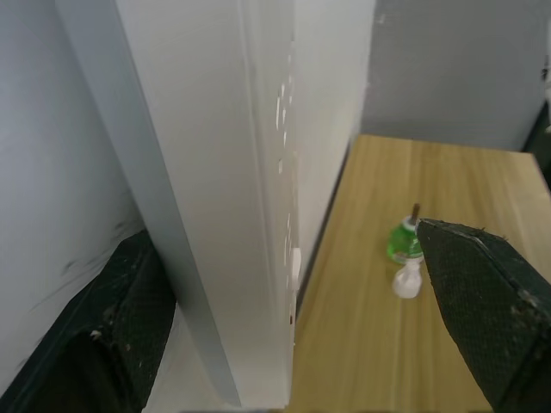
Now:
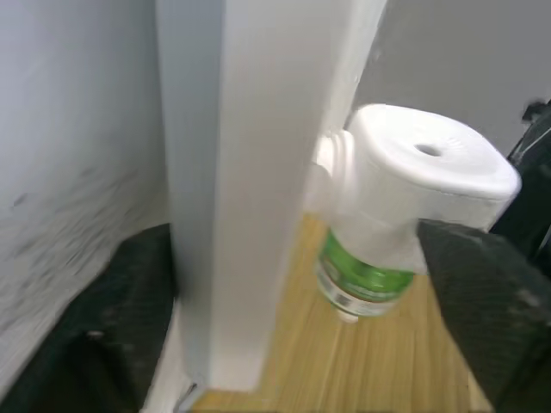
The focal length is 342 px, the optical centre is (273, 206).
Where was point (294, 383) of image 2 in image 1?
[367, 365]
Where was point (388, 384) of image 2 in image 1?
hidden
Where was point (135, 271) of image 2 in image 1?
on the gripper
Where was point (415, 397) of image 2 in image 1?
hidden
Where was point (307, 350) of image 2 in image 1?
[375, 331]
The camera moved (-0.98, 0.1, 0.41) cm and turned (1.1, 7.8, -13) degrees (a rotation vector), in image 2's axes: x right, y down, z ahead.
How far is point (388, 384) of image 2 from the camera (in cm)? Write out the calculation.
Match in image 1: hidden, so can't triangulate
Depth ≈ 31.8 cm
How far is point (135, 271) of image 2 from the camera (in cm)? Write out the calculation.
Match in image 1: it moves with the camera, so can't triangulate
Depth ≈ 6.8 cm
